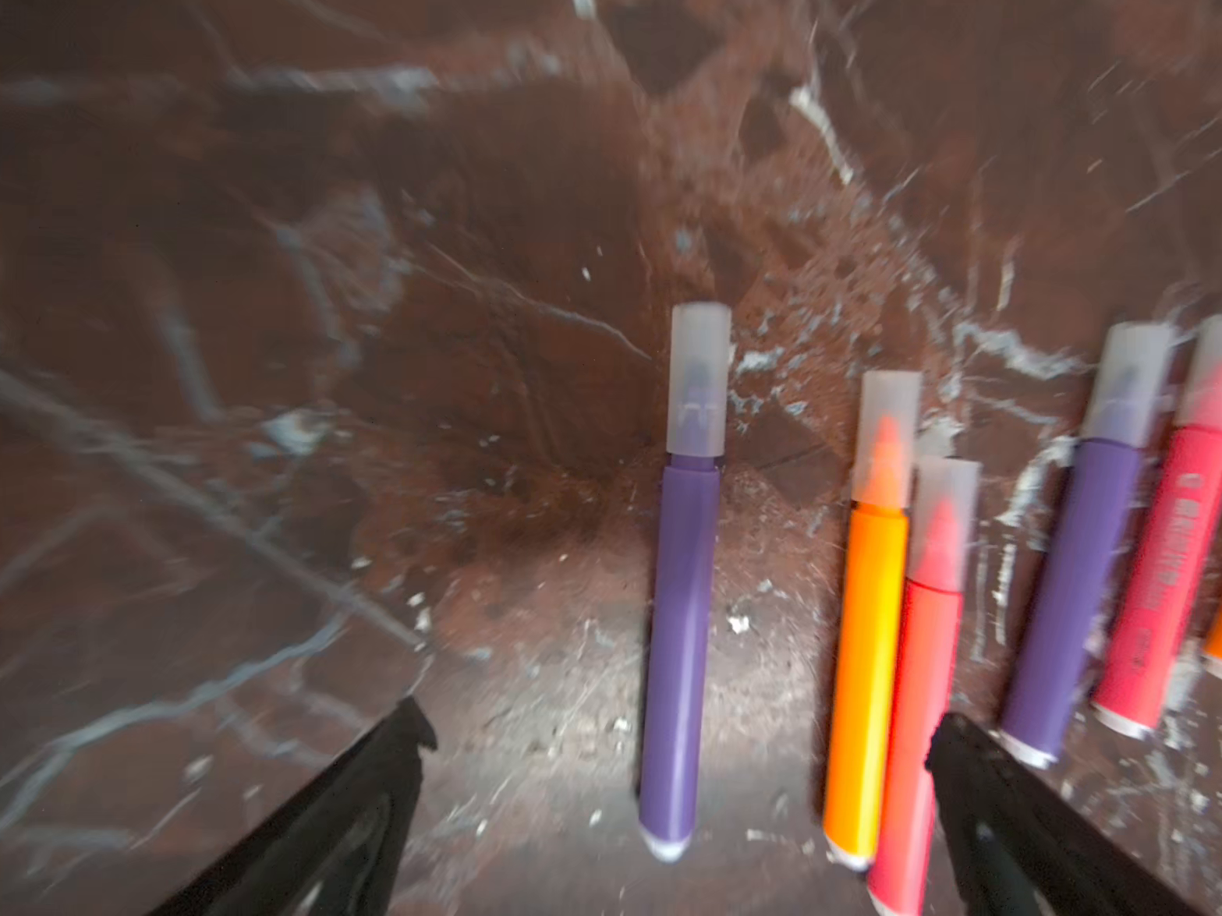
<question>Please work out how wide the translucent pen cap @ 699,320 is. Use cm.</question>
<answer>Somewhere near 1.5 centimeters.</answer>
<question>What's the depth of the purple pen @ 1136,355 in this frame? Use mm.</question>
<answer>The camera is 166 millimeters from the purple pen @ 1136,355.</answer>
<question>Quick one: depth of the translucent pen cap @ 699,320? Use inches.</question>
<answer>5.4 inches, roughly.</answer>
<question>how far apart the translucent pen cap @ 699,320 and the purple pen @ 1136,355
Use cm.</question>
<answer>About 14.3 centimeters apart.</answer>
